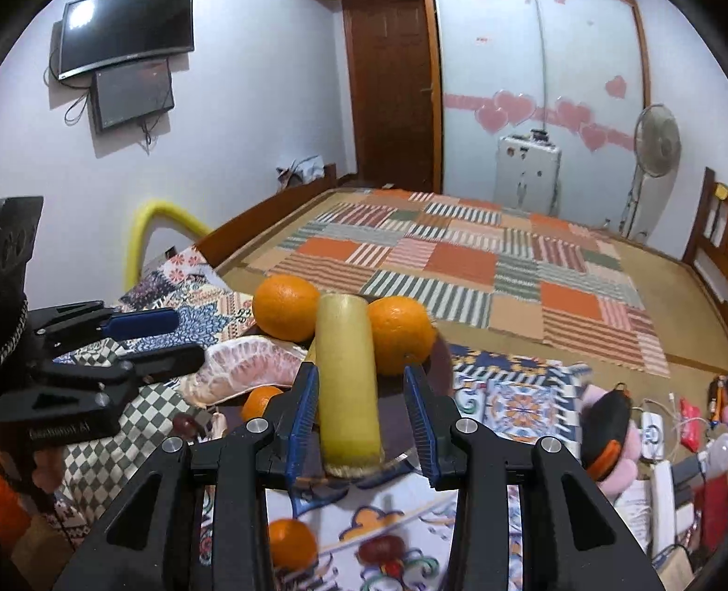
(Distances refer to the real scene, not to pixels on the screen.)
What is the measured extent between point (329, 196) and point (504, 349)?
3.442 ft

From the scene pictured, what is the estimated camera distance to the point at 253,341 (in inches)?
8.95

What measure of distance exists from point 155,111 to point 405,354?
55.58 inches

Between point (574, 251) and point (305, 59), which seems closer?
point (574, 251)

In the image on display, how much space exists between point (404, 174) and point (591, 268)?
2.15 m

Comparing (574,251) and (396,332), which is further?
(574,251)

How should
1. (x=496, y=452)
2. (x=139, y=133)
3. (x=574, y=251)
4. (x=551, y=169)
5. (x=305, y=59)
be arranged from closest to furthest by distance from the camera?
1. (x=496, y=452)
2. (x=574, y=251)
3. (x=139, y=133)
4. (x=551, y=169)
5. (x=305, y=59)

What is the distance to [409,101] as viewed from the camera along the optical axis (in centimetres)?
209.0

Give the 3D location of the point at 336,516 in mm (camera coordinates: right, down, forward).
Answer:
(-17, 142, 145)

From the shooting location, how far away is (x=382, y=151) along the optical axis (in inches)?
97.98

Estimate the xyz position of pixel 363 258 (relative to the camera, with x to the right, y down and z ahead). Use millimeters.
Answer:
(-2, -101, 784)

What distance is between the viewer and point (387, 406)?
0.670ft

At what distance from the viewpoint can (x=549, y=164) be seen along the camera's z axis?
118.5 cm

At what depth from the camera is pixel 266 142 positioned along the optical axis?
163.5cm

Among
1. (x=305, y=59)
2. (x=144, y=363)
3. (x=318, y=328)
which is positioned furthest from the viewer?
(x=305, y=59)

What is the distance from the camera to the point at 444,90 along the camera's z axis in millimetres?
1512

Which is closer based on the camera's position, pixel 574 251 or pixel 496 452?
pixel 496 452

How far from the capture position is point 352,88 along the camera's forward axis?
2200 mm

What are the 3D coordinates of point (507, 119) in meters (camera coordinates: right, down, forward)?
(0.937, -1.148, 1.449)

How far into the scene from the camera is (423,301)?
0.61 m

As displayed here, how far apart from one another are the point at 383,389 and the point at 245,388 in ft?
0.36

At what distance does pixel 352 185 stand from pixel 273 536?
285.8 cm

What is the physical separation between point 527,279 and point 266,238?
829 millimetres
